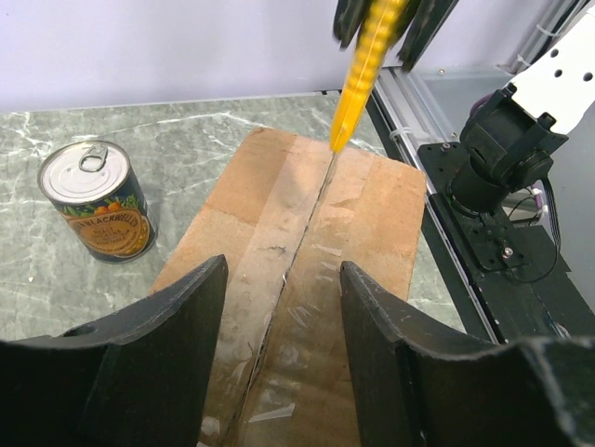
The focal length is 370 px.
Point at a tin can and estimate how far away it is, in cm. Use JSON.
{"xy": [87, 179], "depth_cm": 31.2}
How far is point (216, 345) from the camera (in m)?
0.14
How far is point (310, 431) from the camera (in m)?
0.12
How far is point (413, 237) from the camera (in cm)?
17.0
